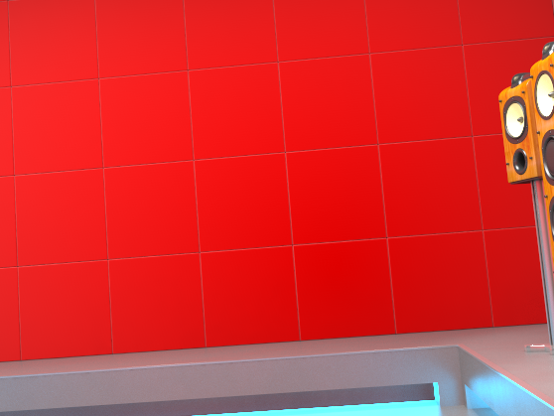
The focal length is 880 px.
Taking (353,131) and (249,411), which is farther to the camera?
(353,131)

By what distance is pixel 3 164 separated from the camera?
484 cm

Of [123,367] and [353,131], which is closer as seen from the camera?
[123,367]

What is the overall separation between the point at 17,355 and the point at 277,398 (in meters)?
1.56

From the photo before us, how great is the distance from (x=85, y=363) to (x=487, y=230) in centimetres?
215

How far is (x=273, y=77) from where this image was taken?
15.6 feet

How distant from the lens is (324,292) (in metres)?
4.68

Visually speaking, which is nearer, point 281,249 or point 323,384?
point 323,384

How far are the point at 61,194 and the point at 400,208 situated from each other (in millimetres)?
1841

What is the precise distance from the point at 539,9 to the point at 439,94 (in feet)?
2.34

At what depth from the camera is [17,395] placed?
12.9 ft

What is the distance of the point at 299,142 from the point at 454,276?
3.53 feet

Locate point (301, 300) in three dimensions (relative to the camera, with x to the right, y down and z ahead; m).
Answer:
(0.13, 0.48, 4.68)

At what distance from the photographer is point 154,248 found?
4751mm

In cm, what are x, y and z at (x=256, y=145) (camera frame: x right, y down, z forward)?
(-11, -34, 475)

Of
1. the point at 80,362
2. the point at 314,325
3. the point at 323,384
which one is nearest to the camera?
the point at 323,384

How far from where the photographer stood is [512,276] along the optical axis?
182 inches

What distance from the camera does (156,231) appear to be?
4.76 m

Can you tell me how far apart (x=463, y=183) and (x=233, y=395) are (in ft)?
5.57

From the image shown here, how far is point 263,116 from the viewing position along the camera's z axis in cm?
476

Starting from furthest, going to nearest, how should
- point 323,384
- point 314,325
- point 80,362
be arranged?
point 314,325 → point 80,362 → point 323,384

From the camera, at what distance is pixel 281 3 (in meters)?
4.80

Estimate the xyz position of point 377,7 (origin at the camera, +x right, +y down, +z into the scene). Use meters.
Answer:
(0.55, -1.10, 4.75)
